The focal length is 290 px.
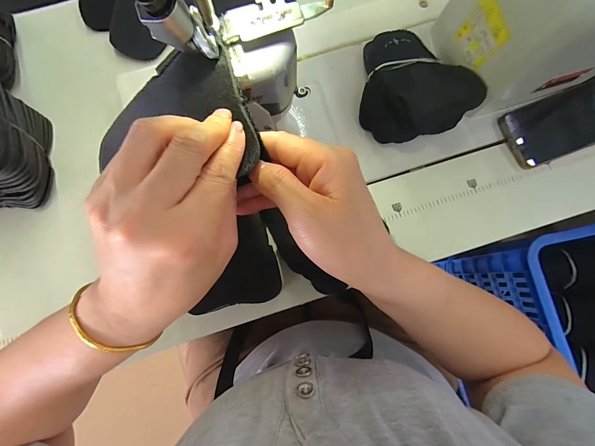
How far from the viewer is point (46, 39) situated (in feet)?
1.323

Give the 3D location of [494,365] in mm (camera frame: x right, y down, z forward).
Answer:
(164, 119, 243)

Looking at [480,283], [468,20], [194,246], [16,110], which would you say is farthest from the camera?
[480,283]

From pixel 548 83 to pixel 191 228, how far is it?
16.09 inches

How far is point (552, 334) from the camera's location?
0.480m

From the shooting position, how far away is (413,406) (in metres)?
0.183

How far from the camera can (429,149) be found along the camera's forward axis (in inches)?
14.37

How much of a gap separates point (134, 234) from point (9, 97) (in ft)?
1.268

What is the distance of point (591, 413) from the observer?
0.637 ft

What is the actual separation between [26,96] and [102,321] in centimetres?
40.4

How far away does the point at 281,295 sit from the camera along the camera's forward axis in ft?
1.131

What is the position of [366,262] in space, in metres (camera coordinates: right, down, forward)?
(0.041, 0.023, 0.174)

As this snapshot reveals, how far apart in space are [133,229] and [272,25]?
146mm

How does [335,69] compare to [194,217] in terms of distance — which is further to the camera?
[335,69]

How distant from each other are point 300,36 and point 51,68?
351mm

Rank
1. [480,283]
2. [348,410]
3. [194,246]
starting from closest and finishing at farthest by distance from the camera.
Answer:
[194,246], [348,410], [480,283]

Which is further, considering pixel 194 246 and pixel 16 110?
pixel 16 110

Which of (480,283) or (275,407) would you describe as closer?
(275,407)

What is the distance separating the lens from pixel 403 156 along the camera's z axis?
366 mm

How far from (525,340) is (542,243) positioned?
336mm

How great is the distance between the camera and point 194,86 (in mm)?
192

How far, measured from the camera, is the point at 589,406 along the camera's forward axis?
20.0 centimetres

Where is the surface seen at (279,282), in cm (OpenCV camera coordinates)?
(-2.2, 7.1, 34.5)
